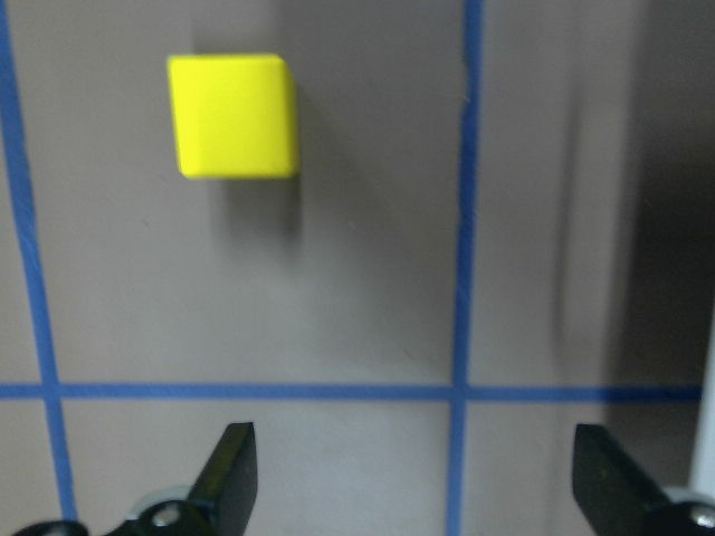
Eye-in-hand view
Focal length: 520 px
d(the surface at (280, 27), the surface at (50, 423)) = 27 centimetres
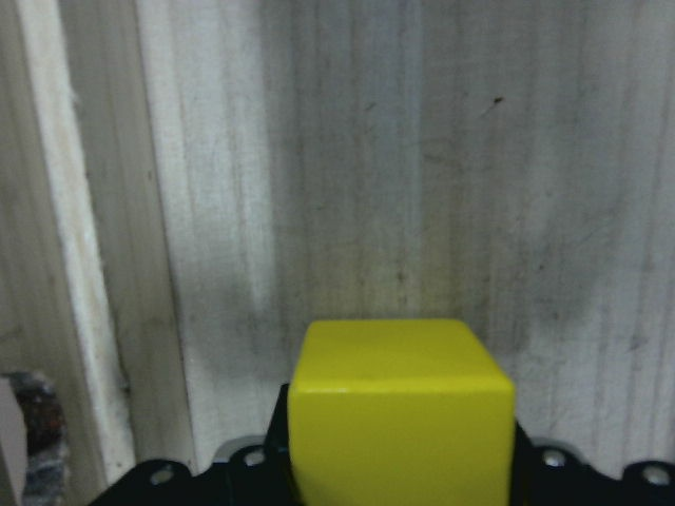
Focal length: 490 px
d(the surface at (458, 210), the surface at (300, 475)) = 9 centimetres
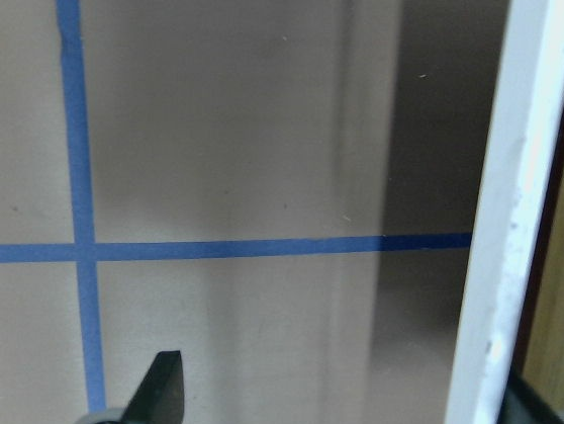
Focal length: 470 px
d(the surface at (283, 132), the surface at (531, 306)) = 16 centimetres
